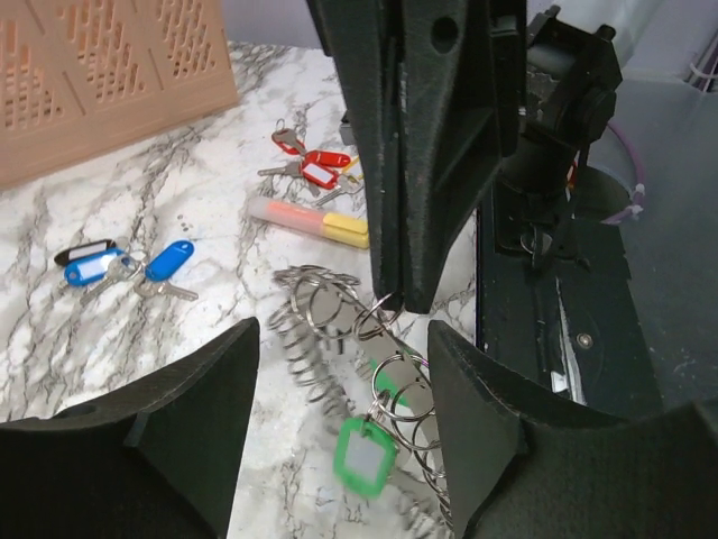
| lateral correction for the green tag at (365,480) | right by 0.008 metres |
| depth of the green tag at (365,480) | 0.258 metres |
| the blue key at (175,255) distance along gripper axis | 0.170 metres |
| the blue key at (175,255) left-right offset | left by 0.152 metres |
